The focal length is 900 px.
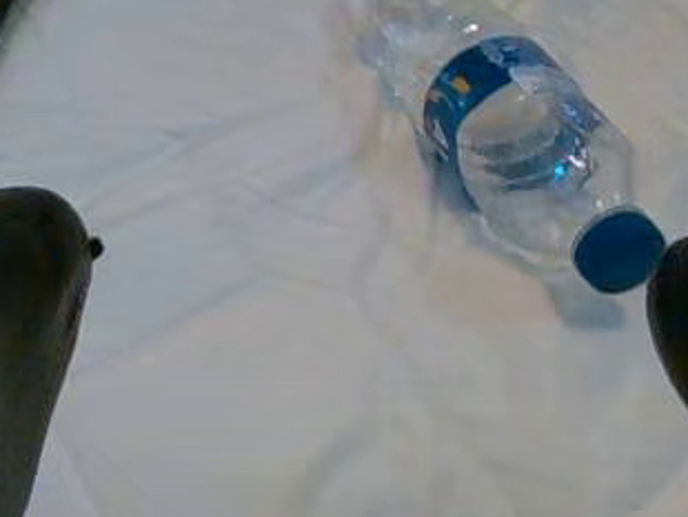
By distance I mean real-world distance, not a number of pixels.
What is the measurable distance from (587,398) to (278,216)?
0.423 ft

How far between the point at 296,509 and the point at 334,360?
0.171 feet

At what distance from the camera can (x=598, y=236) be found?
12.30 inches

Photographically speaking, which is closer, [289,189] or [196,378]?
[196,378]

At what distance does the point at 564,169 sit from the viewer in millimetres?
357

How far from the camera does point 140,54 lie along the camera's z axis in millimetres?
388

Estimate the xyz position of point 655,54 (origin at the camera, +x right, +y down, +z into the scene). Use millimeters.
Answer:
(169, -111, 495)

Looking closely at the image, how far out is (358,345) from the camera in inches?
12.48

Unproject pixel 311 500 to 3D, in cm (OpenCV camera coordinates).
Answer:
(-1.1, 7.4, 28.4)

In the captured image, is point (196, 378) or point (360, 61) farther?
point (360, 61)

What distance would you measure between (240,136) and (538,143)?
0.12 metres

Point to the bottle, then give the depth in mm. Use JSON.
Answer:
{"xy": [511, 136], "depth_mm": 352}

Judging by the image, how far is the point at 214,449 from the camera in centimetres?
28.4

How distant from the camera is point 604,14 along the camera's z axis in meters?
0.51

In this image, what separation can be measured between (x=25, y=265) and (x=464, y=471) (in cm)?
23.7

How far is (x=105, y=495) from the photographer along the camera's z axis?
0.27m

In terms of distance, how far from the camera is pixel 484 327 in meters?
0.33
